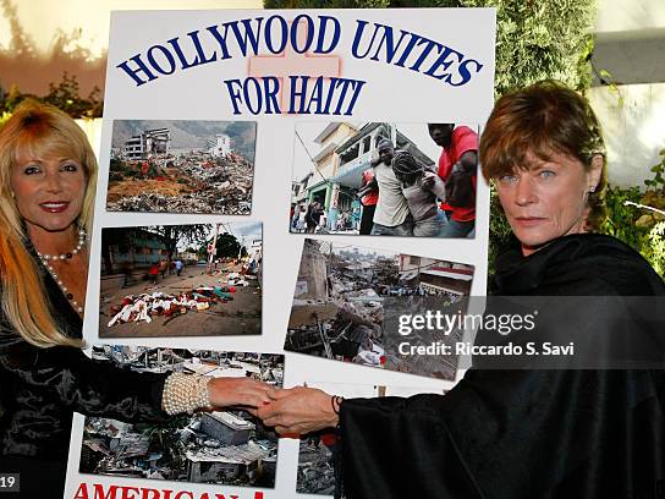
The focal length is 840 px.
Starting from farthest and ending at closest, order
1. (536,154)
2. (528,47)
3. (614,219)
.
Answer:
(614,219), (528,47), (536,154)

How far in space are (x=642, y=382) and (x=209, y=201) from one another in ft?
4.27

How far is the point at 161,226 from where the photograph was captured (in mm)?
2541

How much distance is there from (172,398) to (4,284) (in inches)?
23.8

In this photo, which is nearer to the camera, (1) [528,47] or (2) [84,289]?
(2) [84,289]

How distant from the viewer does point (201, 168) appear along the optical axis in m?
2.55

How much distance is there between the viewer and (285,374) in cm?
248

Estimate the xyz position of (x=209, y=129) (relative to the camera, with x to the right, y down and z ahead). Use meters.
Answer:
(-0.37, -0.37, 2.56)

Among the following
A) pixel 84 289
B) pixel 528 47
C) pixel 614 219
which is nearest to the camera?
pixel 84 289

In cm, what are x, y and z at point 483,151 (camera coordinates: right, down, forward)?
(42, -27, 236)

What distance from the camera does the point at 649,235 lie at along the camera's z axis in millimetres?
4195

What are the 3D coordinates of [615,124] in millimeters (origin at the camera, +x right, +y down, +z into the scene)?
(1696, -751, 5076)

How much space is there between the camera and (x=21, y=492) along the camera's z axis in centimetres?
252

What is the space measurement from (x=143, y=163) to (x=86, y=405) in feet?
2.45

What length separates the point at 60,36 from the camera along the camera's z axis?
21.8 ft

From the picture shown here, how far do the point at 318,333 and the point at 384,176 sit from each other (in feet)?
1.62

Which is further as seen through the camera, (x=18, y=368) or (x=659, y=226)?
(x=659, y=226)

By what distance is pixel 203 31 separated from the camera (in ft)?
8.51

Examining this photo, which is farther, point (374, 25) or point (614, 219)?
point (614, 219)

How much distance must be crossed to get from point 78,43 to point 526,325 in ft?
17.6

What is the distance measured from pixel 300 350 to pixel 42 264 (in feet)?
2.80

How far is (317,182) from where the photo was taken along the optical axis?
2464 mm

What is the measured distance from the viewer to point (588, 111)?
233 cm
